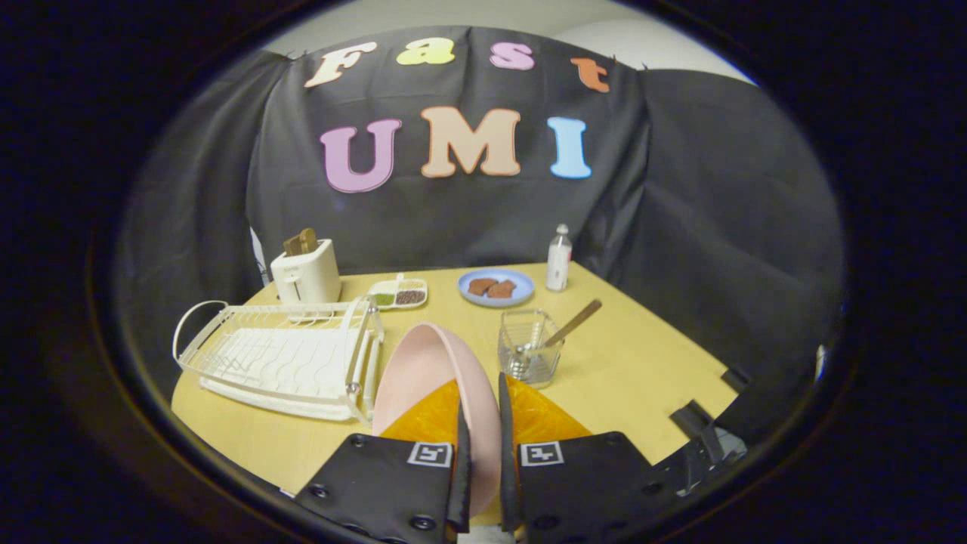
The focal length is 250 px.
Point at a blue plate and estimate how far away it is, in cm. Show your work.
Location: (498, 274)
Edges: (458, 288), (533, 288)
Apparent span = 533 - 458 = 75 px
True span ≈ 19.5 cm
Depth = focal length * true span / apparent span = 250 * 19.5 / 75 = 65.0 cm
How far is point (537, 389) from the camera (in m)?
0.335
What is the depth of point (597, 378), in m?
0.347
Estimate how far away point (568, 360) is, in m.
0.394
